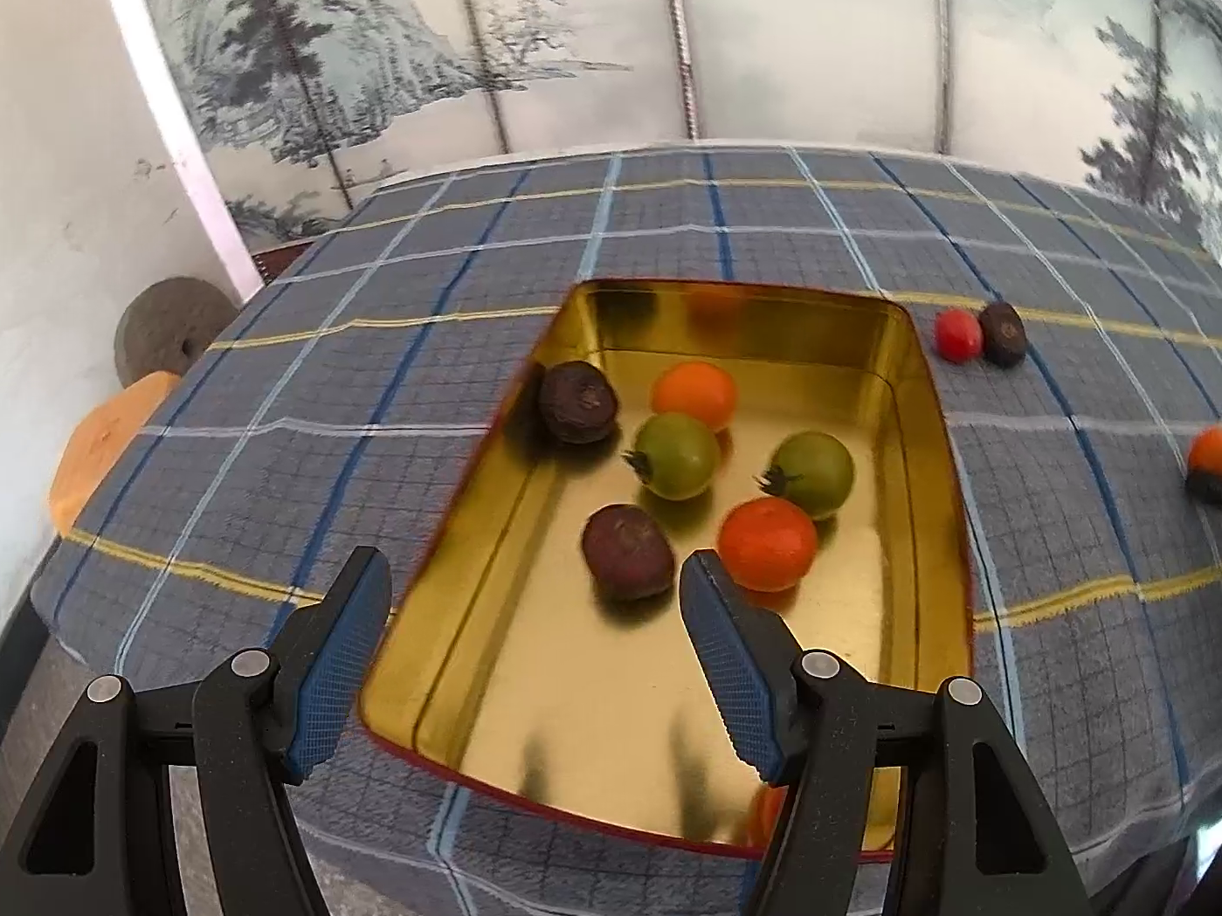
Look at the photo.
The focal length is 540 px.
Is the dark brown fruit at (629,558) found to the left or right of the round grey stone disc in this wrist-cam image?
right

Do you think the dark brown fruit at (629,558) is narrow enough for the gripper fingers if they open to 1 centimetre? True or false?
false

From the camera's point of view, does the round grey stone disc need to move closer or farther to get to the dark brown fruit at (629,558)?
closer

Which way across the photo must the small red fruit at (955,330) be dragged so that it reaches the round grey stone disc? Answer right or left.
left

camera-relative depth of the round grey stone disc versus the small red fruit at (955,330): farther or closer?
farther

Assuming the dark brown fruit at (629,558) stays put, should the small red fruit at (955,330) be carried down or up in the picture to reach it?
down

